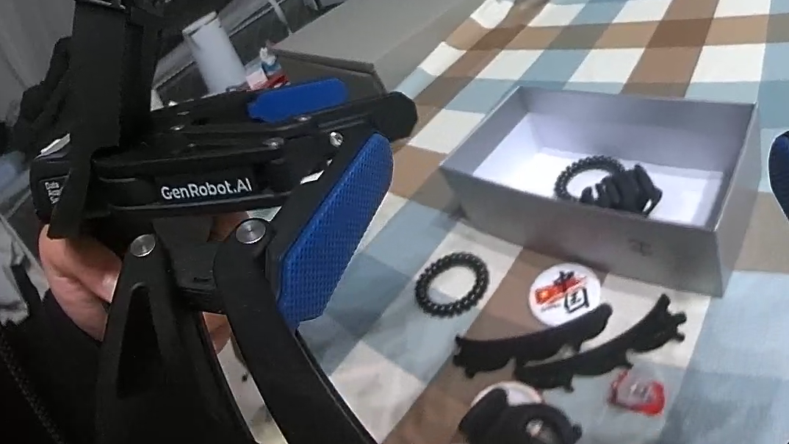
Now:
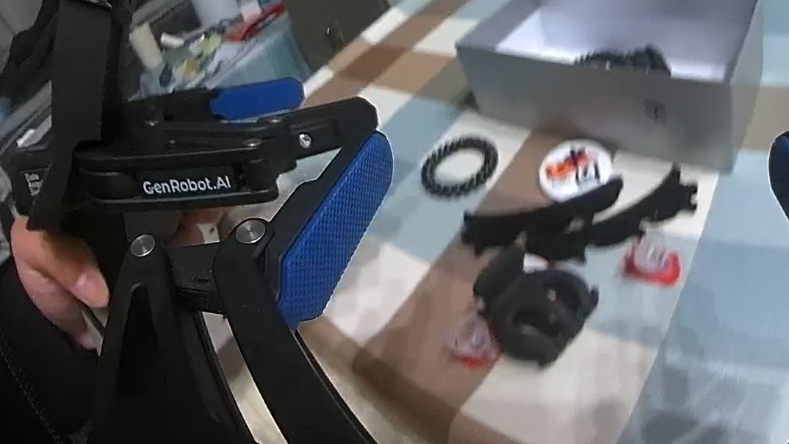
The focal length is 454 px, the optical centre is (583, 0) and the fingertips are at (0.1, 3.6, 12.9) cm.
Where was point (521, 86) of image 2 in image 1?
[509, 206]
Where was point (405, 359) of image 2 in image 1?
out of view
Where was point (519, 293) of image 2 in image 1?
[503, 430]
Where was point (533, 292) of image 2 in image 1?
[518, 428]
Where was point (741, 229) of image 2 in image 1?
[728, 358]
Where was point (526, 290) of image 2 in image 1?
[510, 427]
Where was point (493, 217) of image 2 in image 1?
[483, 341]
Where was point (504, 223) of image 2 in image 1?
[494, 347]
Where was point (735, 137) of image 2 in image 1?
[725, 267]
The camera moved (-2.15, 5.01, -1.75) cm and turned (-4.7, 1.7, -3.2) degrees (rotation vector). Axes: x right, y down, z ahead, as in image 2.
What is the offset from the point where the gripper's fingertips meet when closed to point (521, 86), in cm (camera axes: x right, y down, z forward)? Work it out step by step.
In image 1: (509, 206)
Lens distortion: too large to triangulate
Depth ≈ 27.5 cm
Right of the camera = (x - centre x) × depth / focal length = (521 - 583) × 27.5 / 454 = -3.8 cm
Down from the camera = (y - centre y) × depth / focal length = (86 - 0) × 27.5 / 454 = 5.2 cm
From the fingertips = (right, down, depth) - fingertips = (-3.8, 5.2, 27.5) - (0.1, 3.6, 12.9) = (-3.9, 1.6, 14.6) cm
Would closing now pinch that exact spot? no
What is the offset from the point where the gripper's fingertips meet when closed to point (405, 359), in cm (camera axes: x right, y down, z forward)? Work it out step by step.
In image 1: out of view, so can't triangulate
Depth ≈ 15.2 cm
Right of the camera ≈ -8.4 cm
Down from the camera ≈ 16.9 cm
From the fingertips = (right, down, depth) - fingertips = (-8.4, 16.9, 15.2) - (0.1, 3.6, 12.9) = (-8.5, 13.3, 2.3) cm
Would closing now pinch that exact spot? no
